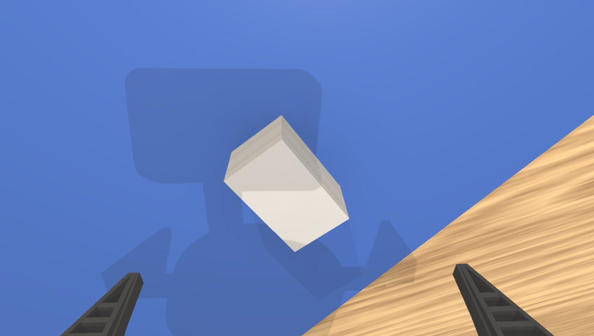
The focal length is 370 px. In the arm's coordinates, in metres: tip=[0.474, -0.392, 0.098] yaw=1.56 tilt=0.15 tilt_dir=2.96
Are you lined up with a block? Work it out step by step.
Block: pixel (286, 185)
Where the gripper would land: (294, 211)
Offset right in the picture: about -0.003 m
Offset up in the picture: about 0.012 m
Picture right, in the arm's axes = (cos(yaw), sin(yaw)) = (cos(1.56), sin(1.56)) = (0.011, 1.000)
Picture up, in the arm's axes = (-sin(yaw), cos(yaw)) = (-1.000, 0.011)
Move = offset right * picture right + offset up * picture up = -0.003 * (0.011, 1.000) + 0.012 * (-1.000, 0.011) = (-0.012, -0.003) m
Target = tip + move = (0.474, -0.392) + (-0.012, -0.003) = (0.462, -0.395) m
Length of the move = sqrt((-0.012)^2 + (-0.003)^2) = 0.012 m
Lined up (within 0.02 m)? 0.012 < 0.02, so yes
